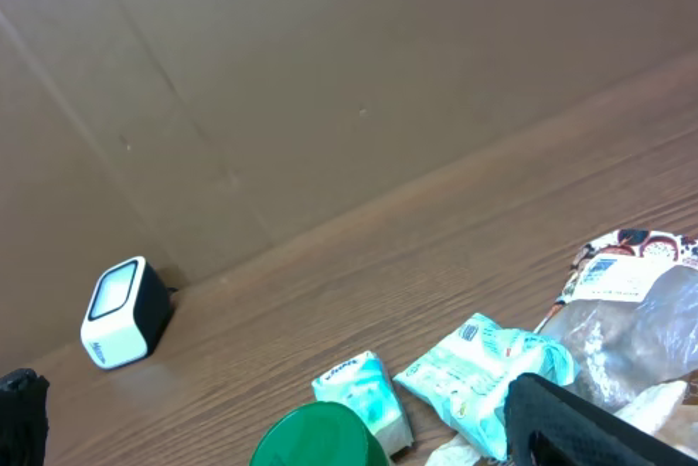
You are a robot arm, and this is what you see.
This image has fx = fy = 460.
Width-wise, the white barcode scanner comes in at 12.3 cm.
